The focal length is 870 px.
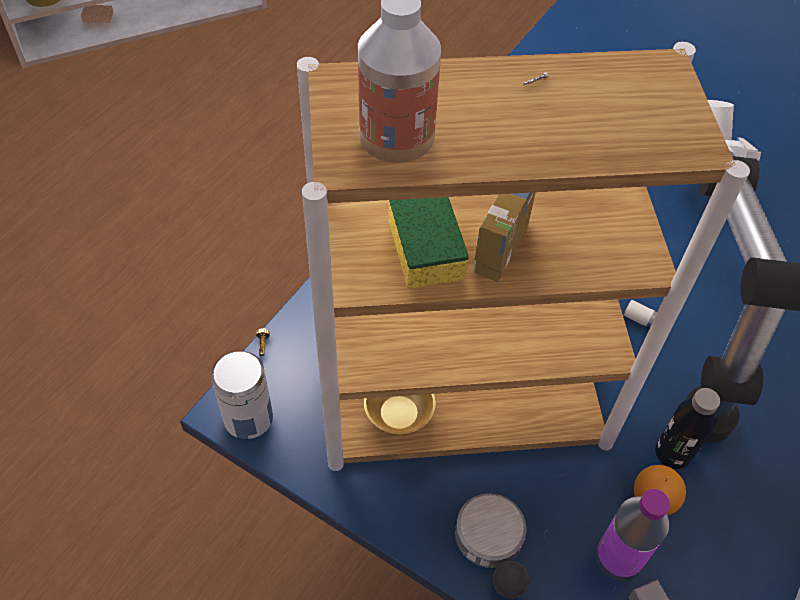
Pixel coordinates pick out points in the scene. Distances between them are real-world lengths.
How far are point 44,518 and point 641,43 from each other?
4.935 ft

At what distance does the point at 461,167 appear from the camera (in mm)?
739

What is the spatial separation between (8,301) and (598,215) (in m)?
1.614

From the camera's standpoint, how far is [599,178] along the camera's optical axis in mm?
739

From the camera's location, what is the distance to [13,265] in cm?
213.5

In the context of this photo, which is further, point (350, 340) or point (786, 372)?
point (786, 372)

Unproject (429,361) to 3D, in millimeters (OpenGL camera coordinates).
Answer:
(34, -72, -1022)

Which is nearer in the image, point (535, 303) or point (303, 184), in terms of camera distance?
point (535, 303)

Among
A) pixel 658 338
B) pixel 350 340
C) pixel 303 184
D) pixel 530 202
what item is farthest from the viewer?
pixel 303 184

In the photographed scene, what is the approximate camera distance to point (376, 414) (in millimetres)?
1159

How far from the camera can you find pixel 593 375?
3.334 ft

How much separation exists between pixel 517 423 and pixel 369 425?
197mm

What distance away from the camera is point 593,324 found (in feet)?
3.471

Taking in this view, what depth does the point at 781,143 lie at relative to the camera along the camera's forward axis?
4.969 ft

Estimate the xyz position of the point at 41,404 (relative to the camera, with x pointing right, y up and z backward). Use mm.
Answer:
(-786, -229, -1916)

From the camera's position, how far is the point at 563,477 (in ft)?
3.741

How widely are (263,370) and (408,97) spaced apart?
503 millimetres

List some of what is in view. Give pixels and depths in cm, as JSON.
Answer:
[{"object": "sponge", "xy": [428, 241], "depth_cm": 85.9}, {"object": "bottle", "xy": [398, 84], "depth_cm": 67.1}]
